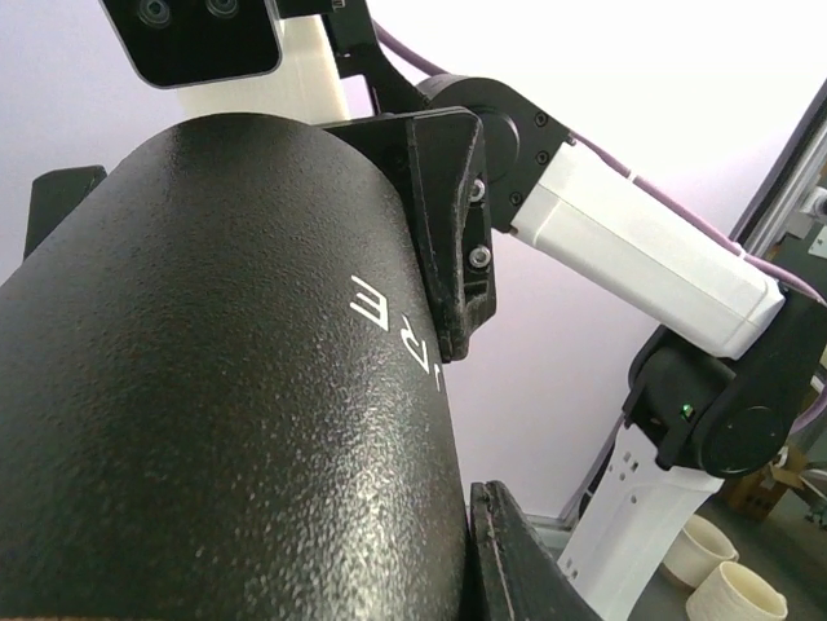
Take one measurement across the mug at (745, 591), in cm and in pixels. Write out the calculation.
Real size: about 10.6 cm
Edges: (695, 591), (775, 591)
Size in the image = 775 - 695 = 80 px
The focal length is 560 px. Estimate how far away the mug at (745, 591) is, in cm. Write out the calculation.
Depth = focal length * real size / size in the image = 560 * 10.6 / 80 = 74.2 cm
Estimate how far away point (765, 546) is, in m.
2.869
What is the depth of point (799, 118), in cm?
68.4
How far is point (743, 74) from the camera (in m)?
0.638
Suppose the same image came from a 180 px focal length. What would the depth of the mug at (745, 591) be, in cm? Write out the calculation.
Depth = focal length * real size / size in the image = 180 * 10.6 / 80 = 23.9 cm
